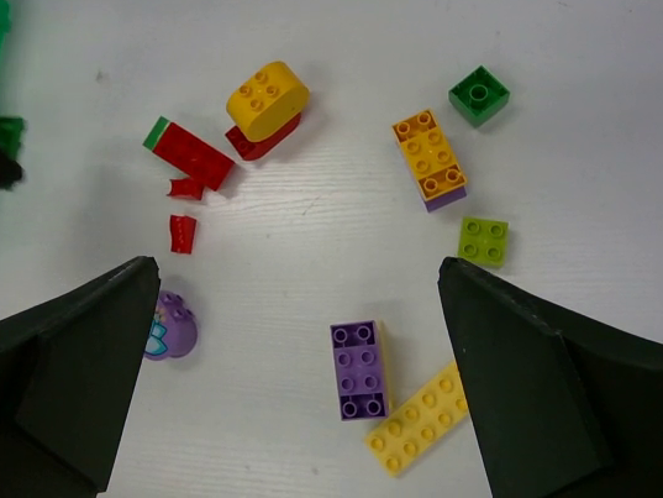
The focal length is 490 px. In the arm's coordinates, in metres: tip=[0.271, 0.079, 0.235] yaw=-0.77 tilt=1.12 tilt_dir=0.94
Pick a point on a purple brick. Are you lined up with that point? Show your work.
Purple brick: at (358, 362)
Spot straight below the gripper: (390, 299)
Offset right in the image: about -0.018 m
Offset up in the image: about -0.043 m
Image right, in the arm's axes = (cos(yaw), sin(yaw)) = (cos(-0.77), sin(-0.77)) = (0.718, -0.696)
Image up, in the arm's axes = (-sin(yaw), cos(yaw)) = (0.696, 0.718)
Move = offset right * image right + offset up * image up = -0.018 * (0.718, -0.696) + (-0.043) * (0.696, 0.718) = (-0.043, -0.018) m
Target = tip + move = (0.271, 0.079) + (-0.043, -0.018) = (0.228, 0.061) m
Length of the move = sqrt((-0.043)^2 + (-0.018)^2) = 0.047 m
Lined up (within 0.02 m)? 0.047 >= 0.02, so no
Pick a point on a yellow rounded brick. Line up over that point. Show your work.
Yellow rounded brick: at (266, 103)
Spot straight below the gripper: (390, 299)
Offset right in the image: about -0.080 m
Offset up in the image: about 0.148 m
Image right, in the arm's axes = (cos(yaw), sin(yaw)) = (cos(-0.77), sin(-0.77)) = (0.718, -0.696)
Image up, in the arm's axes = (-sin(yaw), cos(yaw)) = (0.696, 0.718)
Move = offset right * image right + offset up * image up = -0.080 * (0.718, -0.696) + 0.148 * (0.696, 0.718) = (0.046, 0.162) m
Target = tip + move = (0.271, 0.079) + (0.046, 0.162) = (0.317, 0.241) m
Length of the move = sqrt(0.046^2 + 0.162^2) = 0.168 m
Lined up before moving (within 0.02 m)? 0.168 >= 0.02, so no
